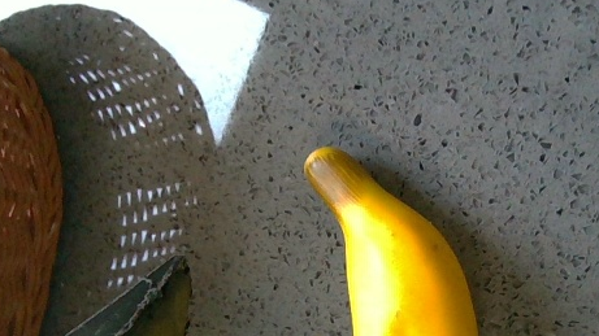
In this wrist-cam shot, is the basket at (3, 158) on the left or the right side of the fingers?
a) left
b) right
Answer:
a
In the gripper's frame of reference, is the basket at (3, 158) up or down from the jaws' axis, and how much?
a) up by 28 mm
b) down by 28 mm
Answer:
b
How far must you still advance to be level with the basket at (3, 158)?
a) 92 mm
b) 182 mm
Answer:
a
